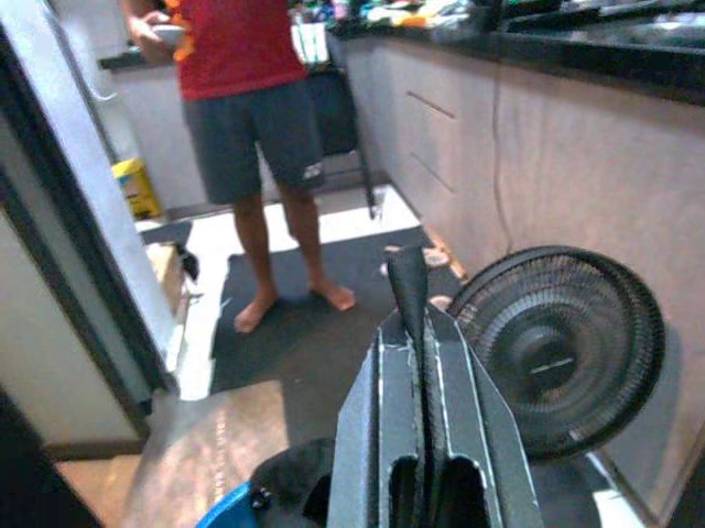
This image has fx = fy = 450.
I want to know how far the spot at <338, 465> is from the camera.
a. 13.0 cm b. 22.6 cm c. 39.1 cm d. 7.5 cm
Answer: d
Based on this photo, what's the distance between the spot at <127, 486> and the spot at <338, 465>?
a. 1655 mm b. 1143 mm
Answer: b
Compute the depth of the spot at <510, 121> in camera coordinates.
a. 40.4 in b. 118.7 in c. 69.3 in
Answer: a
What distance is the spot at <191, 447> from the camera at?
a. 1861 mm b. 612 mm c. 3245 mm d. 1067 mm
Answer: d
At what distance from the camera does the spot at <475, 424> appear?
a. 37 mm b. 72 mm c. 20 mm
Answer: b
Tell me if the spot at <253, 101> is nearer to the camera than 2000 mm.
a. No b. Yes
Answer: b
